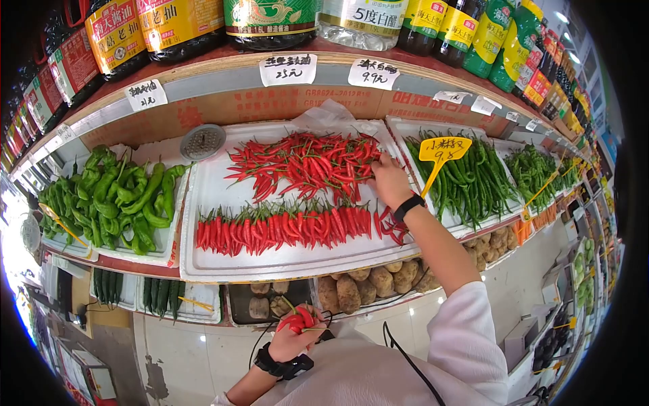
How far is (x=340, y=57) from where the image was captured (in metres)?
0.186

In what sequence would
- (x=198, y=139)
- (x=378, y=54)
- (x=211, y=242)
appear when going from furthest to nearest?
(x=198, y=139), (x=211, y=242), (x=378, y=54)

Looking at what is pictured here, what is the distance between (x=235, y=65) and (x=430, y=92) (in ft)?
0.822

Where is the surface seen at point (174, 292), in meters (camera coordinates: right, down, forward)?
(-0.530, 0.384, 0.589)

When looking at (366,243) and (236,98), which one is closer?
(366,243)

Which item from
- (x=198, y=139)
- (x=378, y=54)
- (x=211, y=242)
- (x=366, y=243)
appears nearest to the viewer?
(x=378, y=54)

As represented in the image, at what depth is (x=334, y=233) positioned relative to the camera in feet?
1.469

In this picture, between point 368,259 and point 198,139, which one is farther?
point 198,139

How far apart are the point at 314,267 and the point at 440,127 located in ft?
2.345

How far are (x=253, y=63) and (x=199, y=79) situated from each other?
0.063 m

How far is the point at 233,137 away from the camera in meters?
0.580

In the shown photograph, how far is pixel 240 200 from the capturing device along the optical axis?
48.6cm

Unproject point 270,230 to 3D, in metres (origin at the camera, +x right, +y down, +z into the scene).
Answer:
(-0.090, 0.081, 0.424)

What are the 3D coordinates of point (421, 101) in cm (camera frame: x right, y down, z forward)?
(38.2, -31.8, 61.3)

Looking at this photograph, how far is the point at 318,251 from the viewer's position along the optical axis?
434 mm

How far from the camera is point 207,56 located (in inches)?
6.58

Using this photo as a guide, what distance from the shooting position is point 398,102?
60.7 cm

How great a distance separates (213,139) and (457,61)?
61.0 centimetres

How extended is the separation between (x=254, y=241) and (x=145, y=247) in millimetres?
270

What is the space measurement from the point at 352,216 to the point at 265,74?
1.139ft

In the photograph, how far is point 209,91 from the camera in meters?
0.196

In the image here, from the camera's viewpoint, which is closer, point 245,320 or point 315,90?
point 315,90

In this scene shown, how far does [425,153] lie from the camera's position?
326 mm
